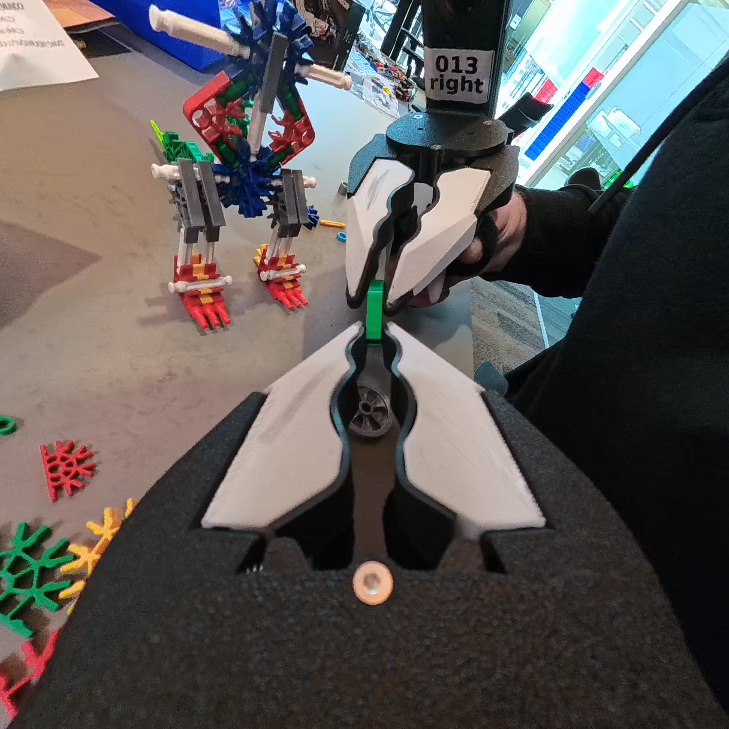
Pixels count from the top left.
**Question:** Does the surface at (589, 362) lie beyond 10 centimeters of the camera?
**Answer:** Yes

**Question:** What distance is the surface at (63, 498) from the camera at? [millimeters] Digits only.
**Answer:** 137

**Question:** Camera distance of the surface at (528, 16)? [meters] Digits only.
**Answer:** 4.091

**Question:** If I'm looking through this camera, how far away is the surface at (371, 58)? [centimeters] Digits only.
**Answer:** 189.0

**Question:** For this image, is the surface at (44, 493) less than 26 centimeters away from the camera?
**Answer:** Yes

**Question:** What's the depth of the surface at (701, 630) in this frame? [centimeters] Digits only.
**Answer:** 13.1

